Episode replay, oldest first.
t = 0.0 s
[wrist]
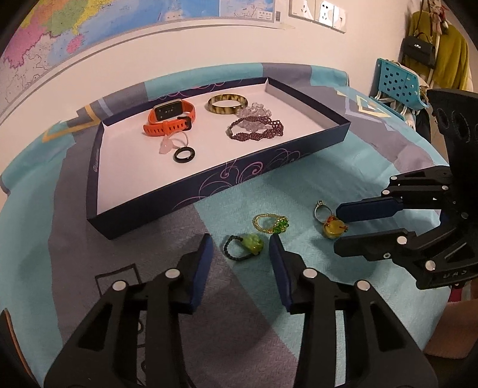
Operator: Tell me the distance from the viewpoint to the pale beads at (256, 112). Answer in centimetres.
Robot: 22.6 cm
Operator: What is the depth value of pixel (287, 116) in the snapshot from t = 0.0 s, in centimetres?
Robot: 25.1 cm
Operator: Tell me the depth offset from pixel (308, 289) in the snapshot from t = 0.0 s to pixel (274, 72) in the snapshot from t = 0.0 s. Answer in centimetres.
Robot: 29.7 cm
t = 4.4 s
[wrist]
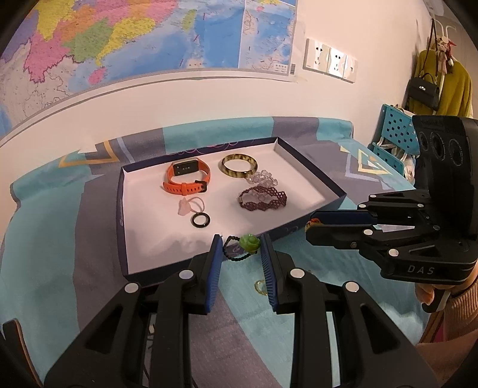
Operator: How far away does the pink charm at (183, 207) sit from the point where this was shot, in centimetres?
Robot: 22.5 cm
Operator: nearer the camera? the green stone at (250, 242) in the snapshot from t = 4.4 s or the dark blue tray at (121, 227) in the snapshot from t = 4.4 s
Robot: the green stone
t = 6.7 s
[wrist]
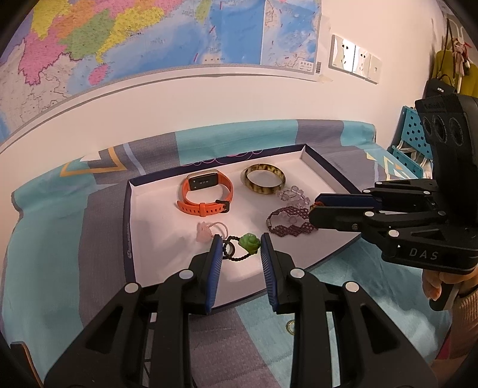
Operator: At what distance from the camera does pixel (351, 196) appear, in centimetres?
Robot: 13.6 cm
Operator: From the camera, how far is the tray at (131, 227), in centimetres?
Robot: 18.3 cm
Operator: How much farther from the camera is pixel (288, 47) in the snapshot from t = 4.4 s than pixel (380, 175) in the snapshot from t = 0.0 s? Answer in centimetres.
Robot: 13.8 cm
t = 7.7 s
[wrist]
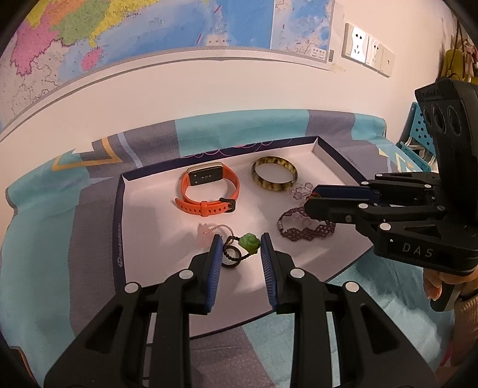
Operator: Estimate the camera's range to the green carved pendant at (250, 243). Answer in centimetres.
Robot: 12.0 cm
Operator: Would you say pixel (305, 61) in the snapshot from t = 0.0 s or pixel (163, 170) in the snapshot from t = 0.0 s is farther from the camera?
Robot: pixel (305, 61) in the snapshot from t = 0.0 s
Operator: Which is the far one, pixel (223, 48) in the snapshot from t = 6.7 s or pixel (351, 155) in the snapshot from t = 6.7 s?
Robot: pixel (351, 155) in the snapshot from t = 6.7 s
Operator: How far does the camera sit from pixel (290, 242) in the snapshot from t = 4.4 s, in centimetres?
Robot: 21.1 cm
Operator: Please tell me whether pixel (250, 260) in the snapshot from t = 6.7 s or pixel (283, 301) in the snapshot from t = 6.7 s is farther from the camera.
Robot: pixel (250, 260) in the snapshot from t = 6.7 s
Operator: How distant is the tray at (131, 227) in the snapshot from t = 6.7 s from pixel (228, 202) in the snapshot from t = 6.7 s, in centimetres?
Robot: 12.0 cm
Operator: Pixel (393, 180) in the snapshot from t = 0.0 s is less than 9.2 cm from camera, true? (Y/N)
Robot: N
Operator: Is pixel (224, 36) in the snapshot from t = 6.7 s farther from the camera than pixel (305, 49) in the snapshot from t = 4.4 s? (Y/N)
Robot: N
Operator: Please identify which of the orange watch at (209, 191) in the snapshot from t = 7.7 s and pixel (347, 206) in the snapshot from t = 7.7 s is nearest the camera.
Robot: pixel (347, 206) in the snapshot from t = 7.7 s
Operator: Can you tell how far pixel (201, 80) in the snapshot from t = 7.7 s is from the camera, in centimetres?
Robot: 23.8 cm
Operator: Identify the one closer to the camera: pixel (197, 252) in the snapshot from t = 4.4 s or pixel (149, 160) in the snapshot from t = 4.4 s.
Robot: pixel (197, 252) in the snapshot from t = 4.4 s
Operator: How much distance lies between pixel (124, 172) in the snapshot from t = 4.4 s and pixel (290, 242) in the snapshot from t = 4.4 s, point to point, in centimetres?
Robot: 26.4 cm
